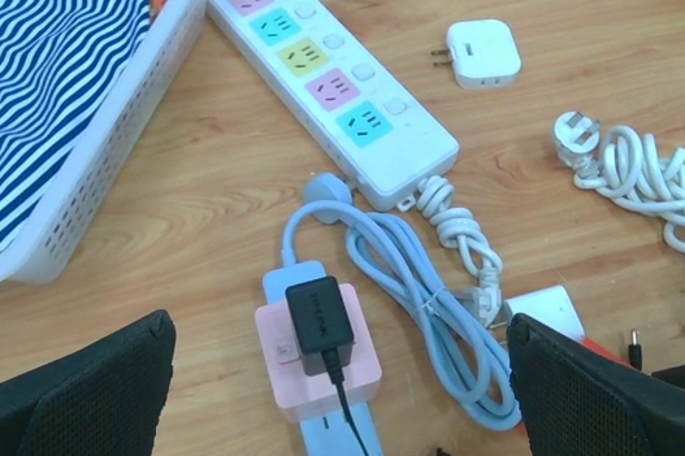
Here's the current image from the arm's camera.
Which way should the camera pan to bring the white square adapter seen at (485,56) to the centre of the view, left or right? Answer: right
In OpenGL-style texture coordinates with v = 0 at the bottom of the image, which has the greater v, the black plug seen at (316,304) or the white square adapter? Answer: the white square adapter
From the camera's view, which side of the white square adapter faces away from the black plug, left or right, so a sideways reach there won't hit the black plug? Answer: right
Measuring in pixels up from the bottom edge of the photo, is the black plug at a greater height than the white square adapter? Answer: no
